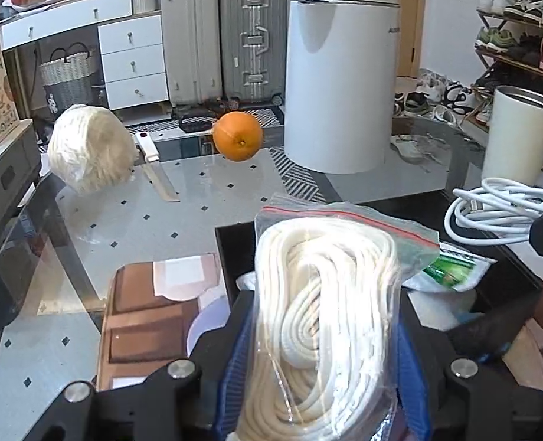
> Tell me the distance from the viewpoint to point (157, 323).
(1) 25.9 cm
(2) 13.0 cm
1
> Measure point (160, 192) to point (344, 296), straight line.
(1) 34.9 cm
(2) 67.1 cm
1
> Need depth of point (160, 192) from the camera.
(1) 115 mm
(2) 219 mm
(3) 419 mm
3
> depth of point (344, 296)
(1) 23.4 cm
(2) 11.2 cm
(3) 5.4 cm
2
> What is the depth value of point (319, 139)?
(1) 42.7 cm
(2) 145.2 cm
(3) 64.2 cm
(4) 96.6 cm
1
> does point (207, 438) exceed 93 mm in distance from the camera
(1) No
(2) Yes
1
